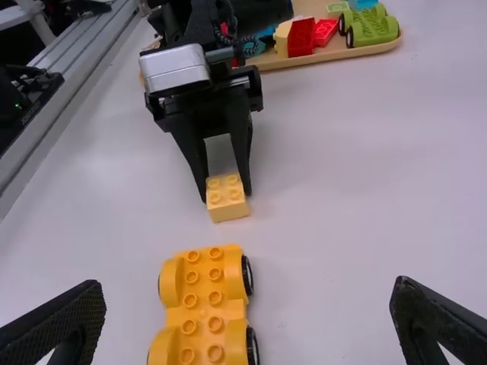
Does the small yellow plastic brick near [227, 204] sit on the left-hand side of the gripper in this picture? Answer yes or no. Yes
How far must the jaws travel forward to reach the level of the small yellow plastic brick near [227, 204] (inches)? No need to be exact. 6 in
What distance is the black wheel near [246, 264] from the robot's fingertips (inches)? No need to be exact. 4 in
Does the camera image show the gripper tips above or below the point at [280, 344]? Above
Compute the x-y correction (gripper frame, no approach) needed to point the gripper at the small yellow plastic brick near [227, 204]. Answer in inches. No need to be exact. Left: 1 in; down: 2 in
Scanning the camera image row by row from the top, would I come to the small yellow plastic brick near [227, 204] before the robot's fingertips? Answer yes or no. Yes
